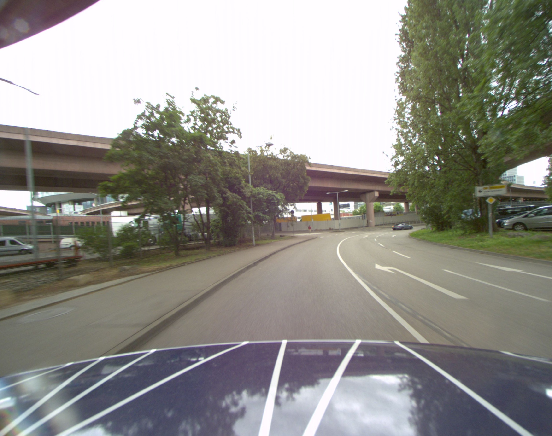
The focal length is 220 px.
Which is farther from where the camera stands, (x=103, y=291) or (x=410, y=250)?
(x=410, y=250)

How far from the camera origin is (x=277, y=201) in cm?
1925

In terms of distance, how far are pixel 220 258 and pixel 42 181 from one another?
163ft

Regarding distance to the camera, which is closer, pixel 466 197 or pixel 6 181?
pixel 466 197

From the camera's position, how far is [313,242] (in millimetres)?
21087

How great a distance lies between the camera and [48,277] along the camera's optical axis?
28.0ft

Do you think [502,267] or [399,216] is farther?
[399,216]

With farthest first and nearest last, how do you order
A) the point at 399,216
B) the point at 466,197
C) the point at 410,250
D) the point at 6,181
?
the point at 399,216
the point at 6,181
the point at 466,197
the point at 410,250

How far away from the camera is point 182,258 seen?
1308cm

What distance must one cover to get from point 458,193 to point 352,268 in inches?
457

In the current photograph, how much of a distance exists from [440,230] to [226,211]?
23.6m

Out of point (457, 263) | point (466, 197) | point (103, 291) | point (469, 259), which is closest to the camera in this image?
point (103, 291)

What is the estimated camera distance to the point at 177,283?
260 inches

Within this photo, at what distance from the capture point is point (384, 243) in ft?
59.1

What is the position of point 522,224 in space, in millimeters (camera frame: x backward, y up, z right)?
(-15182, -474, 18034)

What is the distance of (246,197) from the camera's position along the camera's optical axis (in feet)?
50.0

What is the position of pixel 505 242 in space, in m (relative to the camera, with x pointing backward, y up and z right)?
(-10.84, -1.27, 12.03)

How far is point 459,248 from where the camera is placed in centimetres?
1249

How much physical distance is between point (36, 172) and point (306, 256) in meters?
41.8

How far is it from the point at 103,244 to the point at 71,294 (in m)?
7.40

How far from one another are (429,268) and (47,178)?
194ft

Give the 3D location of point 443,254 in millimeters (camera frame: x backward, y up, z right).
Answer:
(-11183, -1948, 8975)

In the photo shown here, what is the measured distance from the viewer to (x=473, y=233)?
16.1m
